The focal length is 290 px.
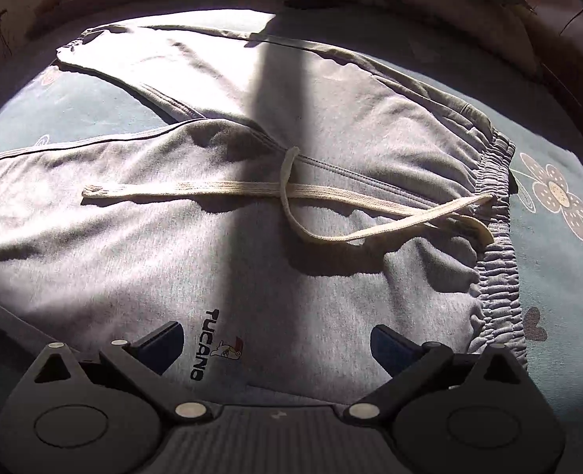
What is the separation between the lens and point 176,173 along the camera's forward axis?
0.234 m

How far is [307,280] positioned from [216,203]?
0.092m

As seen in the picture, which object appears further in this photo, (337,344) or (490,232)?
(490,232)

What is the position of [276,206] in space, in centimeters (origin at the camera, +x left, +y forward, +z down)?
(1.1, 22.3, -2.3)

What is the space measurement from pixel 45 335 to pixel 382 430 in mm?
240

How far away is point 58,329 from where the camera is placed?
0.162 meters

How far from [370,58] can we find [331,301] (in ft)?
1.145

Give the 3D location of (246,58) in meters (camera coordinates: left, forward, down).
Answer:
(0.060, 0.350, -0.251)

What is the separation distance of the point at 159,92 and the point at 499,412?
1.279 ft

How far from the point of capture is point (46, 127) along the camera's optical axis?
0.276m

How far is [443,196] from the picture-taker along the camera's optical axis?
9.06 inches

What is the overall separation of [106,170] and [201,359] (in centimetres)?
20.1

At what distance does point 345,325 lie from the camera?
18.2cm

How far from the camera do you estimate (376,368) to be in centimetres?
16.6

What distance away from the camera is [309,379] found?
0.531ft

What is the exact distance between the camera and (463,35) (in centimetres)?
58.0

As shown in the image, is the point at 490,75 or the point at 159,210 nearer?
the point at 159,210

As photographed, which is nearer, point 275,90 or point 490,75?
point 275,90

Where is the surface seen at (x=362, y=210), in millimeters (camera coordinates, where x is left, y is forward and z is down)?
(-56, 225, -21)

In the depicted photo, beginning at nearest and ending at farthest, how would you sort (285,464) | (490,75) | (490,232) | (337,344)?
(285,464), (337,344), (490,232), (490,75)

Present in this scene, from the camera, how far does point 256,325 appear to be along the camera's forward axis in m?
0.178

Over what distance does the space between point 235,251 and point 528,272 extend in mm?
269

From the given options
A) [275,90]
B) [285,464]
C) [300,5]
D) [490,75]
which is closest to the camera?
[285,464]
